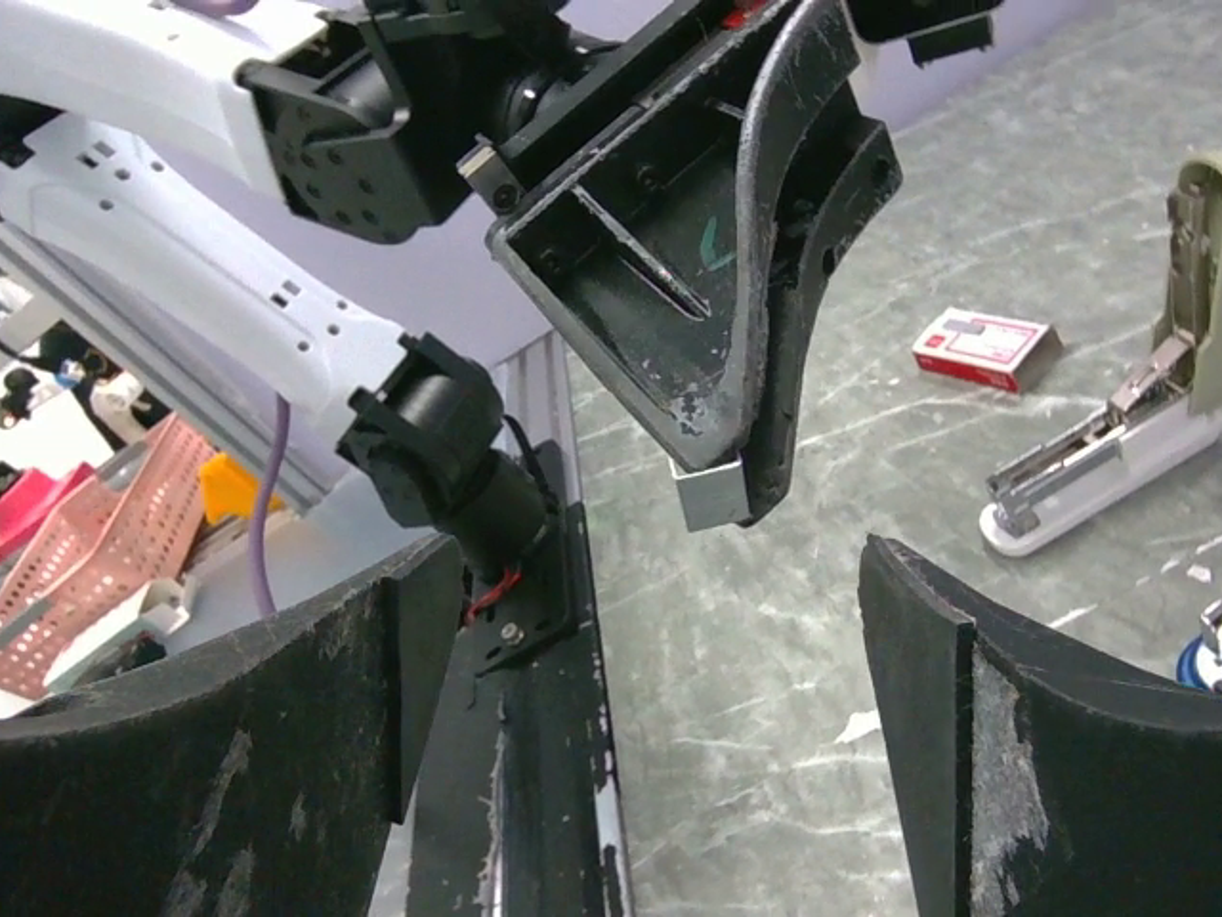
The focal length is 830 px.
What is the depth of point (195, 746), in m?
0.07
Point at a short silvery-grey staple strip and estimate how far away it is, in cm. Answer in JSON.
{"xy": [715, 491], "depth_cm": 15.5}
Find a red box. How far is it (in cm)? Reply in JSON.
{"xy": [986, 344], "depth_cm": 43.8}
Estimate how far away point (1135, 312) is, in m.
0.42
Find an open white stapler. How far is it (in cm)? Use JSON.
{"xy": [1125, 421], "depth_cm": 33.7}
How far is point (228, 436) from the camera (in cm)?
72.3
